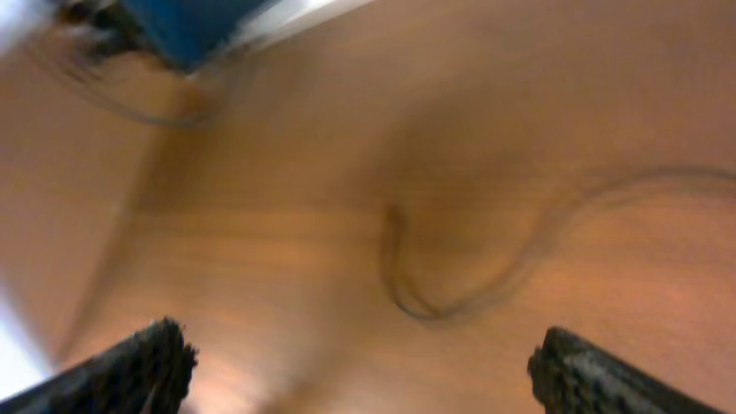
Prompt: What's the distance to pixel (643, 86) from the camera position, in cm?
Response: About 35cm.

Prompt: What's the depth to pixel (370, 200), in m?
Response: Pixel (370, 200) sits about 0.48m away.

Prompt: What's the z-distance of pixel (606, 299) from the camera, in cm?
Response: The camera is 29cm from pixel (606, 299).

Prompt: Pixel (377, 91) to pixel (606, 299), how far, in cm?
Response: Somewhere around 41cm.

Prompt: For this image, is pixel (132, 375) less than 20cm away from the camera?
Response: yes

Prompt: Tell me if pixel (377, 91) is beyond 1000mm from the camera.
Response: no

